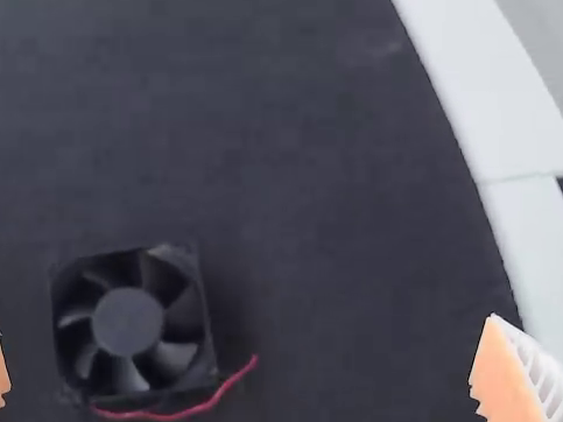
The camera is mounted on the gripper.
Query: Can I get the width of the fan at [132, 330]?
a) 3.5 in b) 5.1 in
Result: a
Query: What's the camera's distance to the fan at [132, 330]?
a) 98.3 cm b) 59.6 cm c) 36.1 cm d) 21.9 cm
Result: c
